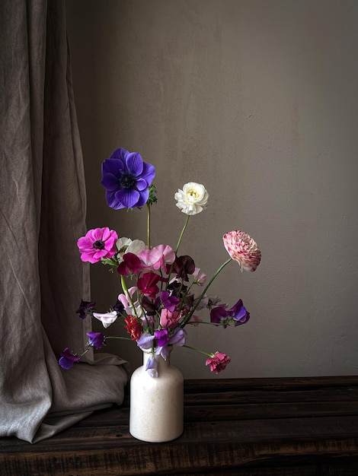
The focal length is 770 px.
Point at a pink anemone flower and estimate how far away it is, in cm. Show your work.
Location: (97, 245)
Edges: (81, 253), (116, 234)
Apparent size = sqrt((116 - 81)**2 + (253 - 234)**2) = 40 px
Physical size ~ 5.5 cm
Distance = focal length * physical size / apparent size = 770 * 5.5 / 40 = 105.9 cm
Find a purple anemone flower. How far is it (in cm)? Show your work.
Location: (126, 179)
Edges: (124, 149), (128, 207)
Apparent size = sqrt((128 - 124)**2 + (207 - 149)**2) = 58 px
Physical size ~ 8.1 cm
Distance = focal length * physical size / apparent size = 770 * 8.1 / 58 = 107.5 cm
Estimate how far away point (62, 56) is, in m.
1.241
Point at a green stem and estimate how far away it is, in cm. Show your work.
Location: (204, 292)
Edges: (181, 327), (229, 258)
Apparent size = sqrt((229 - 181)**2 + (327 - 258)**2) = 84 px
Physical size ~ 12.1 cm
Distance = focal length * physical size / apparent size = 770 * 12.1 / 84 = 110.9 cm
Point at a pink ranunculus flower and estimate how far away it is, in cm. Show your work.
Location: (242, 249)
Edges: (229, 232), (256, 268)
Apparent size = sqrt((256 - 229)**2 + (268 - 232)**2) = 45 px
Physical size ~ 6.0 cm
Distance = focal length * physical size / apparent size = 770 * 6.0 / 45 = 102.7 cm
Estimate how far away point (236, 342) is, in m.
1.454
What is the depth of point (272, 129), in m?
1.441
